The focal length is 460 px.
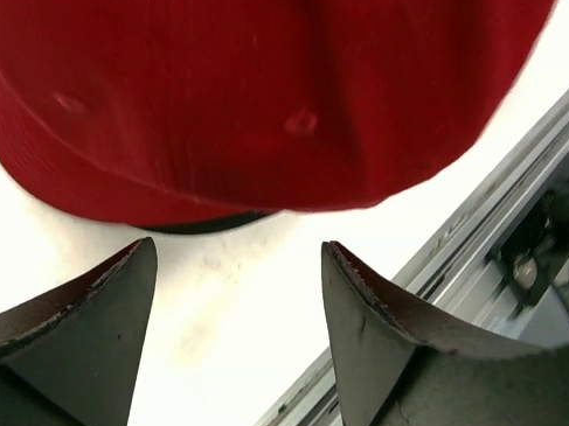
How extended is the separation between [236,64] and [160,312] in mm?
212

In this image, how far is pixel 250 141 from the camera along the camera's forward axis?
0.392 feet

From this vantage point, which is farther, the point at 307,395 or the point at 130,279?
the point at 307,395

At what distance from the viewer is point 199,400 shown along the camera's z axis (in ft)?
0.943

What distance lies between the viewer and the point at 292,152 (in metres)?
0.122

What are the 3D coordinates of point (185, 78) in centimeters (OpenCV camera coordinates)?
(-2.4, -3.2, 10.7)

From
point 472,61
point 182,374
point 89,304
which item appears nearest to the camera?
point 89,304

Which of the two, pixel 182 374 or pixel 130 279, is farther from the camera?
pixel 182 374

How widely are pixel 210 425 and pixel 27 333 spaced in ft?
0.802

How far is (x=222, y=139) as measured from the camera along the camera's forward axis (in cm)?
11.8

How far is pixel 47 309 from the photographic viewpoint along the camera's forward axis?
0.086 m

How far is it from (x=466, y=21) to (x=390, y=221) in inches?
11.33

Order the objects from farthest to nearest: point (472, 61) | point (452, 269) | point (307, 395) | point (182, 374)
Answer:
1. point (452, 269)
2. point (307, 395)
3. point (182, 374)
4. point (472, 61)

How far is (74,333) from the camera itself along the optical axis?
0.267 feet

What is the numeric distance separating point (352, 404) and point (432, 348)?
0.047m

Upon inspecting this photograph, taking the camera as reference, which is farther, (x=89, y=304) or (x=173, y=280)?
(x=173, y=280)

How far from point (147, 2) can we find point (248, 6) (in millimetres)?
23

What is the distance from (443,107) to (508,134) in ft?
1.335

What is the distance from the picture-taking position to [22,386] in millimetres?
64

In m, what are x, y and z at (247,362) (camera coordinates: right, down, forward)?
(-0.025, 0.098, 0.306)

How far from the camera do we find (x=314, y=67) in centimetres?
10.6

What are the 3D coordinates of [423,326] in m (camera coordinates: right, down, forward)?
(0.024, 0.020, 0.082)

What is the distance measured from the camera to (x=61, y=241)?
260 millimetres
